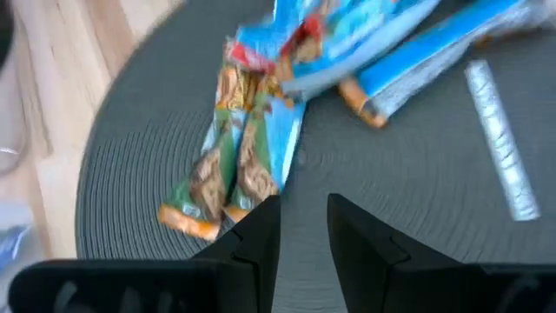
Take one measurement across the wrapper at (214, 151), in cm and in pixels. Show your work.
Physical span ~ 11.9 cm
Opposite edges: (185, 231), (244, 70)
Span in the image = sqrt((244 - 185)**2 + (231 - 70)**2) = 171 px
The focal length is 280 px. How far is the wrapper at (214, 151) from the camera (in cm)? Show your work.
Depth = focal length * physical span / span in the image = 280 * 11.9 / 171 = 19.5 cm
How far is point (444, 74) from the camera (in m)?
0.187
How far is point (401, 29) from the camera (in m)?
0.178
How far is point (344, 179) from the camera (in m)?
0.185
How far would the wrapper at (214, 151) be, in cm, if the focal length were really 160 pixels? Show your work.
Depth = focal length * physical span / span in the image = 160 * 11.9 / 171 = 11.1 cm
